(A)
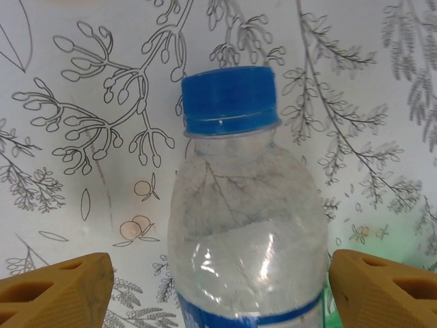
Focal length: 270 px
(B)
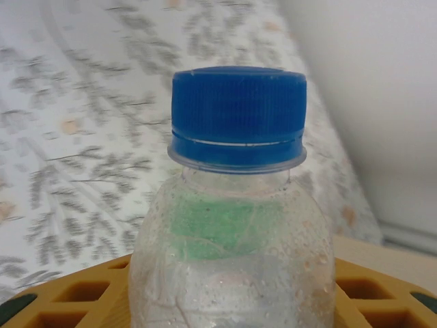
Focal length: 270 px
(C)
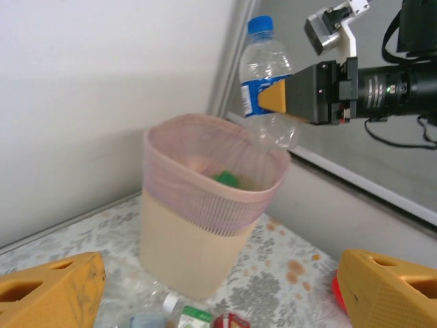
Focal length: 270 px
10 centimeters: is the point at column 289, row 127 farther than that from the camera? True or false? true
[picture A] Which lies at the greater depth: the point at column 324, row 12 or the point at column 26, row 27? the point at column 324, row 12
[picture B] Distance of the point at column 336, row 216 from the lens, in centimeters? 49.9 centimeters
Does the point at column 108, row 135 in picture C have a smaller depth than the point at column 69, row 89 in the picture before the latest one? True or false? false
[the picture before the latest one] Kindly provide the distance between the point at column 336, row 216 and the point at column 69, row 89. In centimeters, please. 47.8 centimeters
